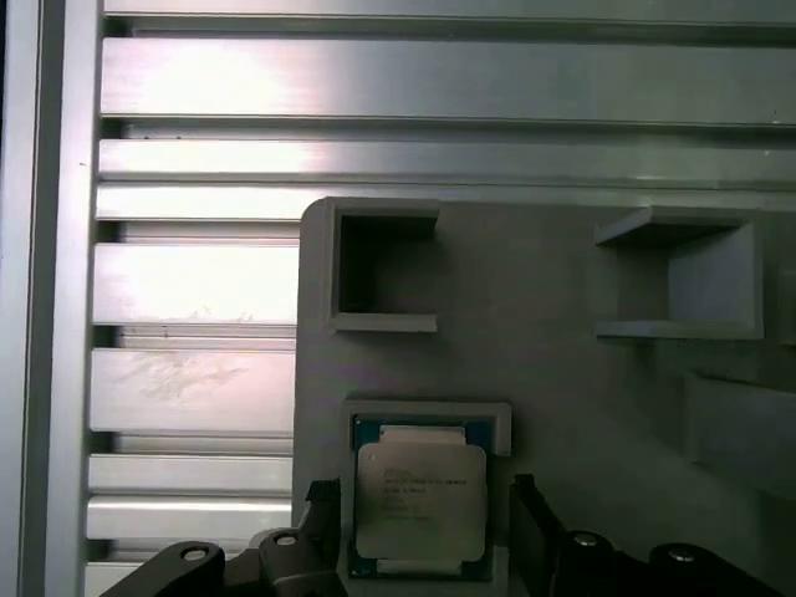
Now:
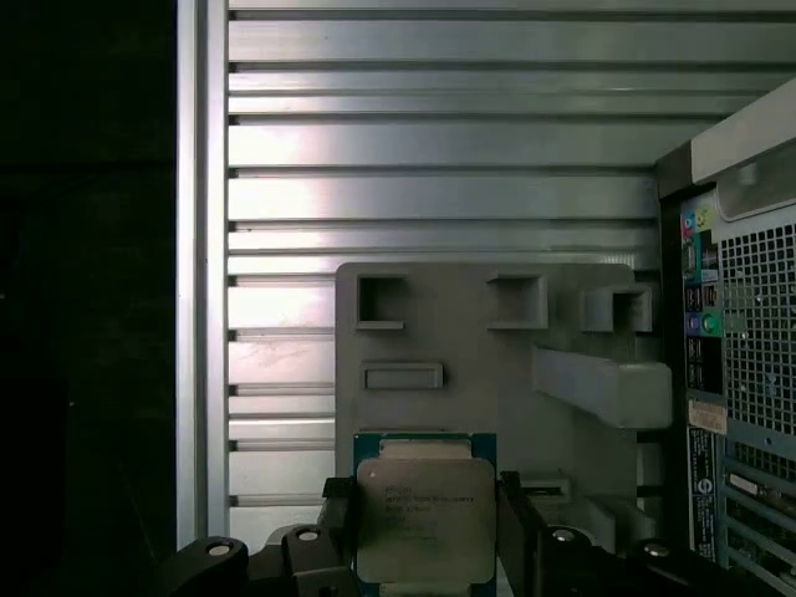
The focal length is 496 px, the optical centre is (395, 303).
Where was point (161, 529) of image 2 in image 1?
hidden
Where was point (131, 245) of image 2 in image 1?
hidden
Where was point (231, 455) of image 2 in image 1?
[91, 569]
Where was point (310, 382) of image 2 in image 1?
[248, 430]
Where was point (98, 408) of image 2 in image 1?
hidden
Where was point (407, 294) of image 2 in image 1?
[442, 265]
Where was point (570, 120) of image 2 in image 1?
out of view
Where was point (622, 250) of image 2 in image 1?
out of view
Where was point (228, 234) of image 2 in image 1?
[100, 142]
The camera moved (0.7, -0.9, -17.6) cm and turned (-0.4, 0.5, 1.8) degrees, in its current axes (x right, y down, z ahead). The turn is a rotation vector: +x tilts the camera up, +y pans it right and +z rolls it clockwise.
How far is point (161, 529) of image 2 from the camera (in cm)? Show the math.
Match in image 1: hidden, so can't triangulate
Depth by eye ≈ 117.2 cm
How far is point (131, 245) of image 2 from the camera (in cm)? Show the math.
Match in image 1: hidden, so can't triangulate
Depth by eye ≈ 118.8 cm
